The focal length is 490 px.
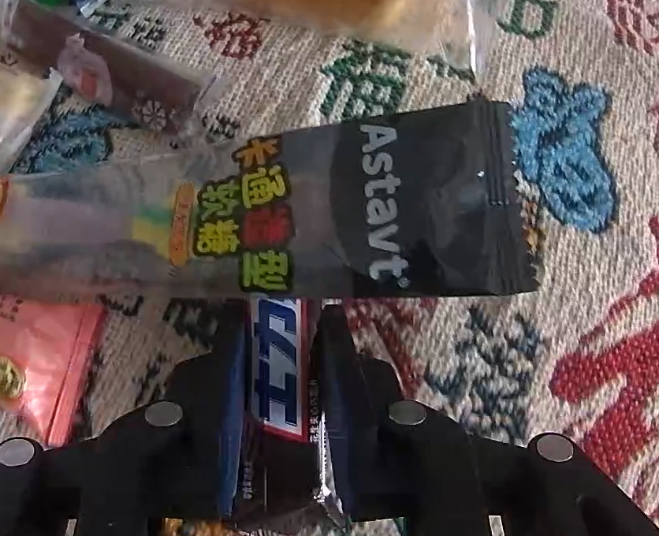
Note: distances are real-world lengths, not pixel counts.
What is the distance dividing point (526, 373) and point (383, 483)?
75mm

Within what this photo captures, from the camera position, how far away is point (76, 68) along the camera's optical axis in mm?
136

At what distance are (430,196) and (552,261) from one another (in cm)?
5.8

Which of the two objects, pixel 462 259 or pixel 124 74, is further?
pixel 124 74

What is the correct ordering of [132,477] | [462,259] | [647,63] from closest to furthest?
[132,477] → [462,259] → [647,63]

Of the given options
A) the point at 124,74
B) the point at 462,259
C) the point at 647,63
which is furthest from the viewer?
the point at 647,63

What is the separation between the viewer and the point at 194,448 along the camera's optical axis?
76mm

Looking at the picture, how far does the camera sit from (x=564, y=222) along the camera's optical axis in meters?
0.14

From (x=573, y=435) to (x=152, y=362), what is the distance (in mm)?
124

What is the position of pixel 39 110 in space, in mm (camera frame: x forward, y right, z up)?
(136, -97, 51)

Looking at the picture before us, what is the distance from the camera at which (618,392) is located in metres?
0.13

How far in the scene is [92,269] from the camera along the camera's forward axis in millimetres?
119

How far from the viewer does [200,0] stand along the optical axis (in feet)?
0.52

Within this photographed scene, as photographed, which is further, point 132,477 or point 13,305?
point 13,305

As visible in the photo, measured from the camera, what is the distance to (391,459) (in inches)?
3.03

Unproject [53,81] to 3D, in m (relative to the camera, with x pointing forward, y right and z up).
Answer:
(0.137, -0.093, 0.061)

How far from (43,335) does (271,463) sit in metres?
0.07

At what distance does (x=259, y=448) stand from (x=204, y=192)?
0.198 feet

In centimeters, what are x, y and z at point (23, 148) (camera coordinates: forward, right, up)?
(14.5, -10.9, 4.0)

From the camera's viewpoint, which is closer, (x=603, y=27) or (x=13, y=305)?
(x=13, y=305)

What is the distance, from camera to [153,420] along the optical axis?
0.08 meters

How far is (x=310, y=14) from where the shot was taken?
0.15 metres

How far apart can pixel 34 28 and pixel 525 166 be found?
180mm
